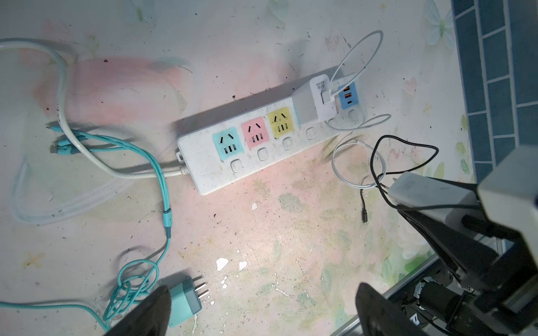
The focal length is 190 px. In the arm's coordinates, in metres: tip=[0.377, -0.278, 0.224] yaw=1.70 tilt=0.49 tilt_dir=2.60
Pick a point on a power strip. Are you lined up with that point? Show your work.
Power strip: pixel (238, 146)
Going straight down, the gripper lands at: (221, 203)
Offset right in the picture ≈ 0.022 m
Offset up in the picture ≈ 0.078 m
Picture right, in the arm's axes = (cos(yaw), sin(yaw)) = (cos(1.70), sin(1.70)) = (-0.129, 0.992)
Picture up, in the arm's axes = (-sin(yaw), cos(yaw)) = (-0.992, -0.129)
Move = offset right × picture right + offset up × picture up = 0.022 × (-0.129, 0.992) + 0.078 × (-0.992, -0.129) = (-0.080, 0.012) m
Goal = tip + move = (0.377, -0.278) + (-0.080, 0.012) = (0.297, -0.266) m
Length of the move = √((-0.080)² + 0.012²) = 0.081 m
Lined up (within 0.02 m)? 0.081 ≥ 0.02, so no
